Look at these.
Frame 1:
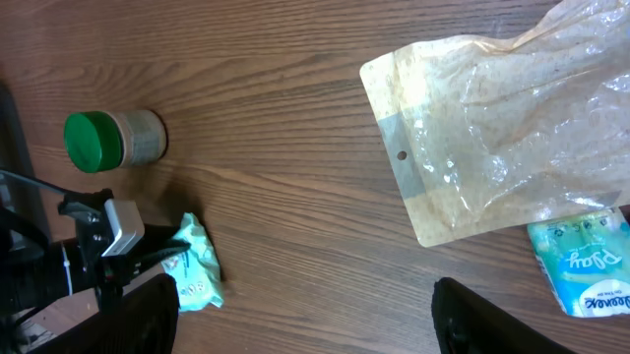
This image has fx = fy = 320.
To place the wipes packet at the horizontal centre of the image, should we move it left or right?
left
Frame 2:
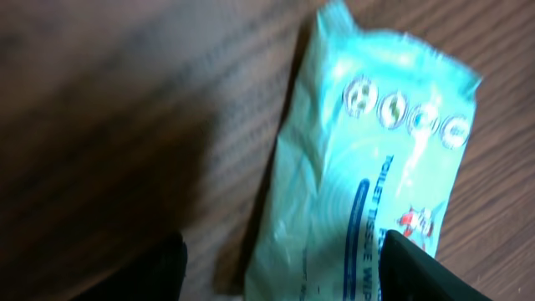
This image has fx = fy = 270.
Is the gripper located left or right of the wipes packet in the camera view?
left
